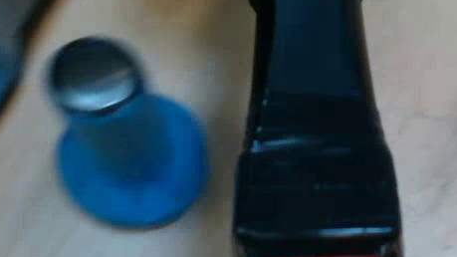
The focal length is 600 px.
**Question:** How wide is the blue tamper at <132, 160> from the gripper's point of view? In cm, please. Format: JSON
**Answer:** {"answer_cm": 4.8}

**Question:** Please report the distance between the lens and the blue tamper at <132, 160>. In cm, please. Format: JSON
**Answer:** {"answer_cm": 18.2}

